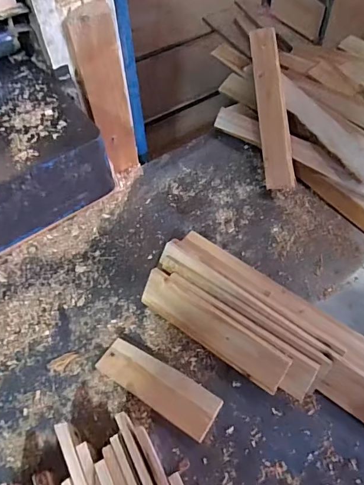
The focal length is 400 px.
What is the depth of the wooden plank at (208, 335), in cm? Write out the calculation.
Edge pixels: (145, 284), (283, 378)
Actual size ≈ 28.0 cm
Size in the image = √((283 − 145)² + (378 − 284)²) = 167 px
Depth = focal length × actual size ÷ size in the image = 400 × 28.0 ÷ 167 = 67.1 cm
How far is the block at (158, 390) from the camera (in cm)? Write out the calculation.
Edge pixels: (108, 348), (213, 423)
Actual size ≈ 20.6 cm
Size in the image = √((213 − 108)² + (423 − 348)²) = 129 px
Depth = focal length × actual size ÷ size in the image = 400 × 20.6 ÷ 129 = 63.9 cm
